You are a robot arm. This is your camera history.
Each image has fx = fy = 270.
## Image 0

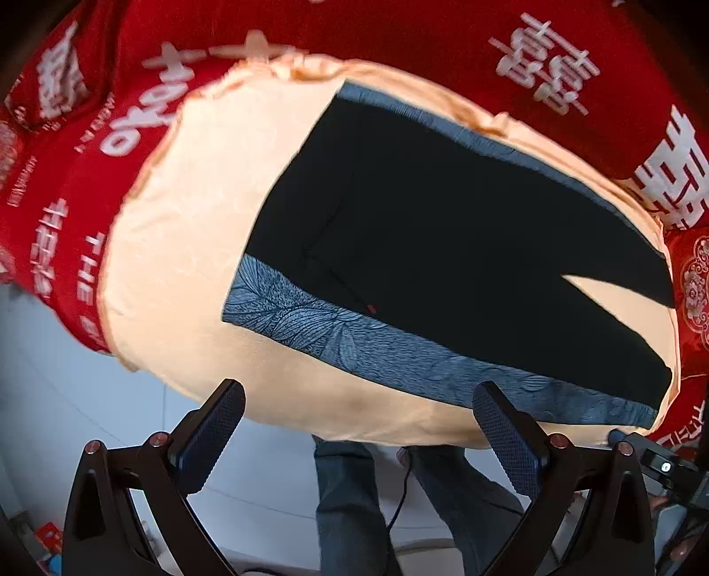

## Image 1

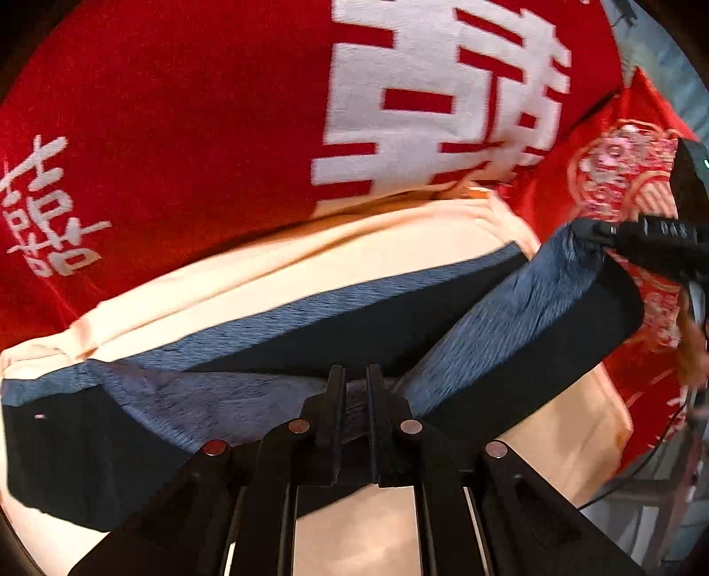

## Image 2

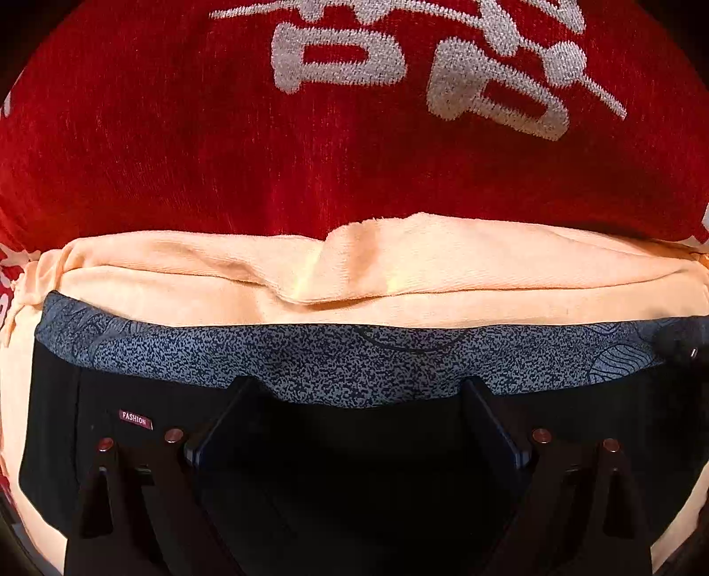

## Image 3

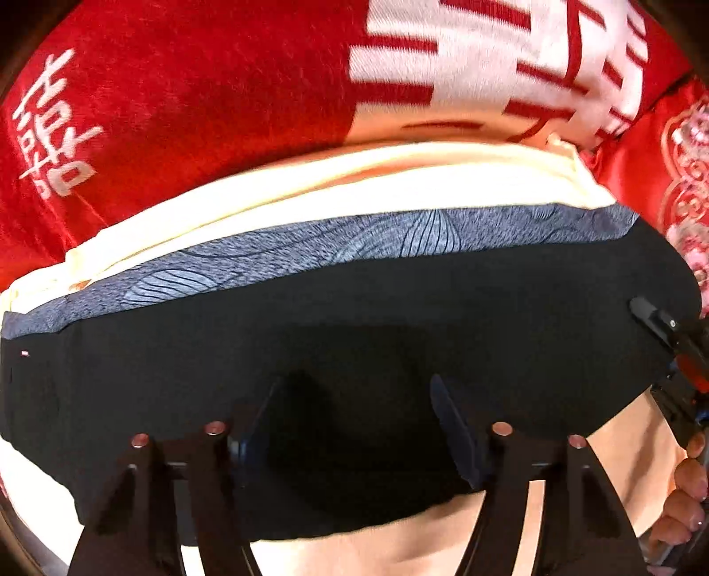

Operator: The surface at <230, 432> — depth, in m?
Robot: 0.074
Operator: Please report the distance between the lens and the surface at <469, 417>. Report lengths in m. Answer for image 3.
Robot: 0.081
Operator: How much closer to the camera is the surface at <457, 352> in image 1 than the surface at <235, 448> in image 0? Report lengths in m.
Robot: 0.496
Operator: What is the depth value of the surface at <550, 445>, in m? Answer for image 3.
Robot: 0.062
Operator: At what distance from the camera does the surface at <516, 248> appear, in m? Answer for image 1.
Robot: 0.298
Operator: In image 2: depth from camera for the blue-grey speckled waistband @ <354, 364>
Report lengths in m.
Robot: 0.125
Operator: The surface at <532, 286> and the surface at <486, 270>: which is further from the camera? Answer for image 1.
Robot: surface at <486, 270>
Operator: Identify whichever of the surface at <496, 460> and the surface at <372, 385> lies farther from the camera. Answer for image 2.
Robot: surface at <372, 385>
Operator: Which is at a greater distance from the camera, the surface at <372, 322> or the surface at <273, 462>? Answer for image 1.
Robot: surface at <372, 322>
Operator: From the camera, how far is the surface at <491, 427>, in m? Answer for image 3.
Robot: 0.074
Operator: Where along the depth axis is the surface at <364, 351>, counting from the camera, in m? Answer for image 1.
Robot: 0.223
